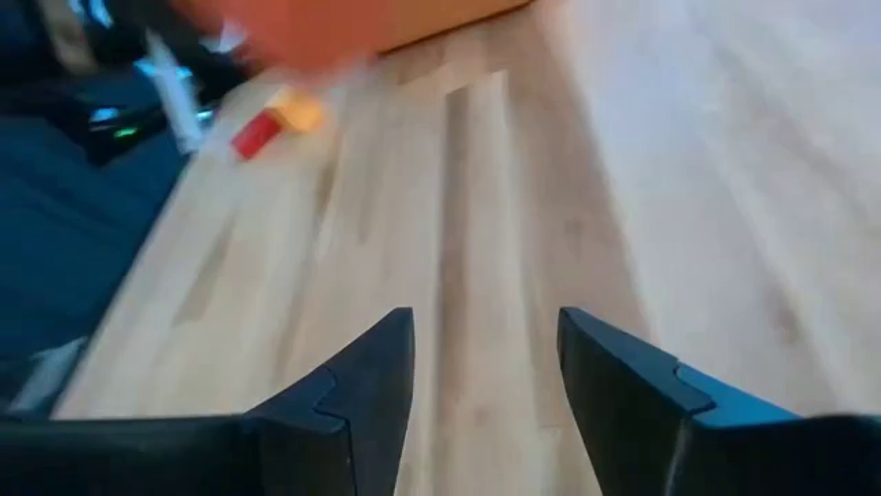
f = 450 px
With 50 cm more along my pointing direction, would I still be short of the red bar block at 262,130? nope
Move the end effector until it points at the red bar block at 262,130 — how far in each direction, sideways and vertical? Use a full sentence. Relative to where the gripper currently aims, the red bar block at 262,130 lies 18.2 cm to the left and 1.5 cm up.
